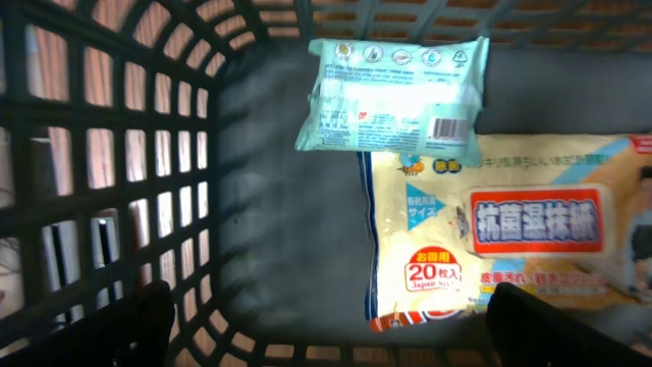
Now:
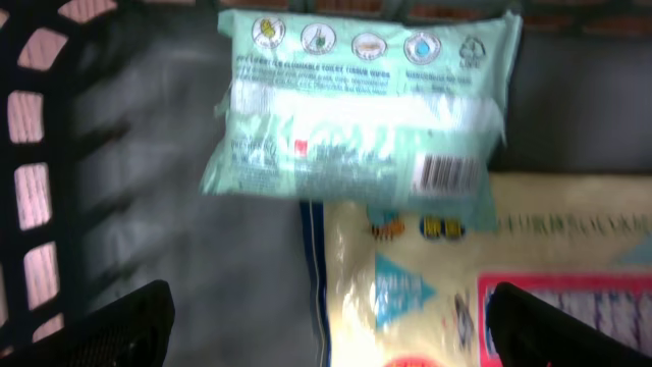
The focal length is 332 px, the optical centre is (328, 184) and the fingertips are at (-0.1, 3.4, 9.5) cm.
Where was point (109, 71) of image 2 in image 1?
[239, 78]
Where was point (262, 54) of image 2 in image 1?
[340, 63]
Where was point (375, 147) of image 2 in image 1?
[406, 114]
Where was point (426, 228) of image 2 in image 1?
[437, 167]
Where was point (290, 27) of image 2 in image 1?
[357, 47]
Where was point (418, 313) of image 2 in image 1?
[434, 219]
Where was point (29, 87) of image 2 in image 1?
[204, 86]
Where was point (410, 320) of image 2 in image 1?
[429, 224]
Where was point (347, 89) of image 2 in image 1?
[390, 81]
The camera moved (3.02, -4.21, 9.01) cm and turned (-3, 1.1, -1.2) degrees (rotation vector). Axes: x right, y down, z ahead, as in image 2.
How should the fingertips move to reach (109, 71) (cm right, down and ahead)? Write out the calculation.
Same point in image 1: (239, 78)
Lens distortion: small
With the camera's turn undone = (239, 78) rotated by (3, -1.1, 1.2) degrees = (233, 56)
Shift in x = 233 − 109 = 124 px
Pixels from centre = 233 − 328 = -95 px
Depth = (focal length × move right − pixels from centre × move ahead) / shift = (332 × 3.02 − (-95) × 9.01) / 124 = (1002.64 − (-855.95)) / 124 = 1858.59 / 124 = 15.0 cm
Right of the camera = (x − centre x) × depth / focal length = (109 − 328) × 15.0 / 332 = -9.9 cm
Down from the camera = (y − centre y) × depth / focal length = (71 − 184) × 15.0 / 332 = -5.1 cm
Offset = (right, down, depth) − fingertips = (-9.9, -5.1, 15.0) − (-0.1, 3.4, 9.5) = (-9.8, -8.5, 5.5) cm
Is that point where the fingertips would close? no
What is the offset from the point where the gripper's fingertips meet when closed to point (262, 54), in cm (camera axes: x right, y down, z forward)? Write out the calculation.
Same point in image 1: (340, 63)
Lens distortion: small
With the camera's turn undone = (340, 63) rotated by (3, -1.1, 1.2) degrees = (337, 43)
Shift in x = 337 − 262 = 75 px
Pixels from centre = 337 − 328 = 9 px
Depth = (focal length × move right − pixels from centre × move ahead) / shift = (332 × 3.02 − 9 × 9.01) / 75 = (1002.64 − 81.09) / 75 = 921.55 / 75 = 12.3 cm
Right of the camera = (x − centre x) × depth / focal length = (262 − 328) × 12.3 / 332 = -2.4 cm
Down from the camera = (y − centre y) × depth / focal length = (54 − 184) × 12.3 / 332 = -4.8 cm
Offset = (right, down, depth) − fingertips = (-2.4, -4.8, 12.3) − (-0.1, 3.4, 9.5) = (-2.3, -8.2, 2.8) cm
Is that point where the fingertips would close? no
